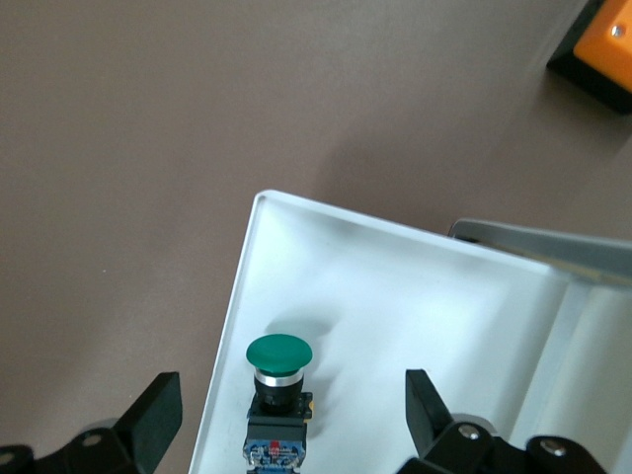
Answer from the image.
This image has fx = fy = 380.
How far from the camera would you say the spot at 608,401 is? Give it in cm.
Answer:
about 16.1 centimetres
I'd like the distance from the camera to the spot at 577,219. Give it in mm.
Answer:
about 311 millimetres
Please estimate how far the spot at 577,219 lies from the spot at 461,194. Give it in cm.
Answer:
about 9.8 centimetres
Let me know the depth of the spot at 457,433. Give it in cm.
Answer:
about 10.4 centimetres
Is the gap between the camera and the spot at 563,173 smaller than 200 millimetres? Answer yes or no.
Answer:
no
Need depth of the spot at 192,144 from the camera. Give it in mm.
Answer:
about 306 millimetres
